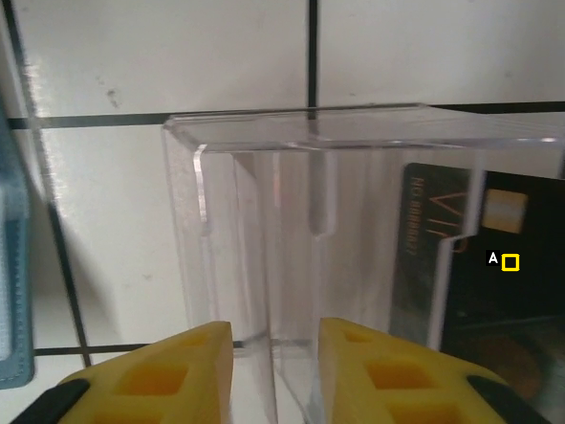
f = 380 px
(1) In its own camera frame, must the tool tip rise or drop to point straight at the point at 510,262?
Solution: Shift up, then it points at the point at 510,262.
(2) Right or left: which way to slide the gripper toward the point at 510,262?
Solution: Right for the point at 510,262.
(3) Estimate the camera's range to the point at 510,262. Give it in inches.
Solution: I'd say 3.9 inches.
